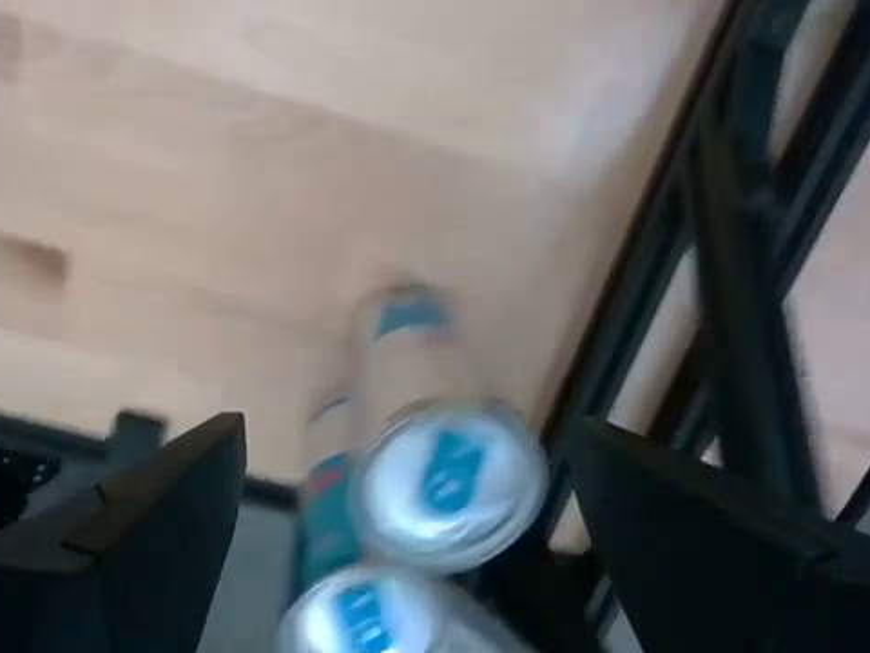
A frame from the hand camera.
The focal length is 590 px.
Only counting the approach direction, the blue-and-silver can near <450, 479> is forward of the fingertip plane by 0.044 meters.
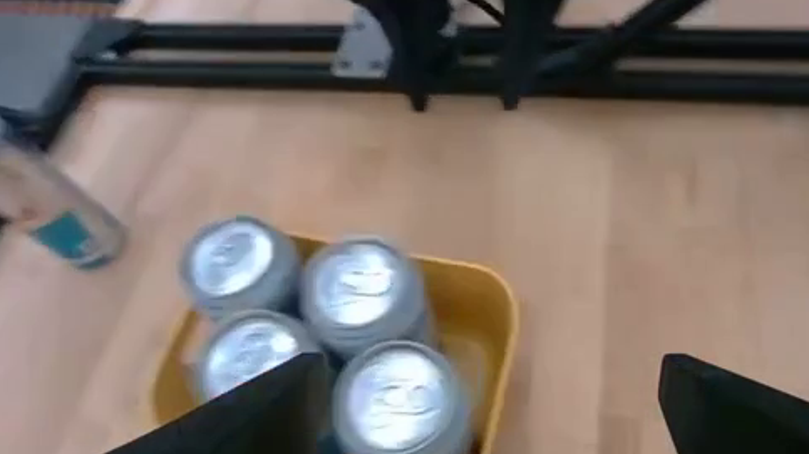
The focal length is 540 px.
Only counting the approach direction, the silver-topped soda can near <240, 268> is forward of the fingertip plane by 0.183 meters.
